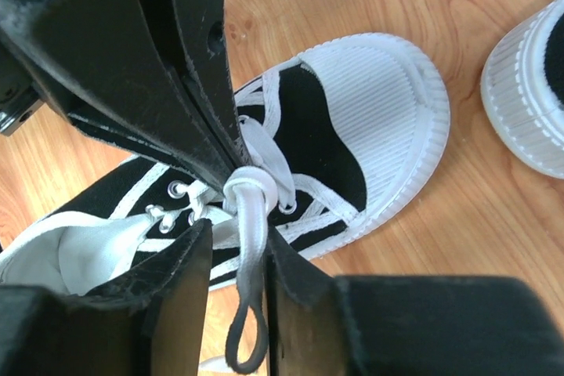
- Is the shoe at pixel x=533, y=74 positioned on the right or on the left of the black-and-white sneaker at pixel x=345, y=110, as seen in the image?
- Right.
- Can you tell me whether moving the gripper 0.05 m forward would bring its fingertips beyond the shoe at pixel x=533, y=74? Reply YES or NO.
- YES.
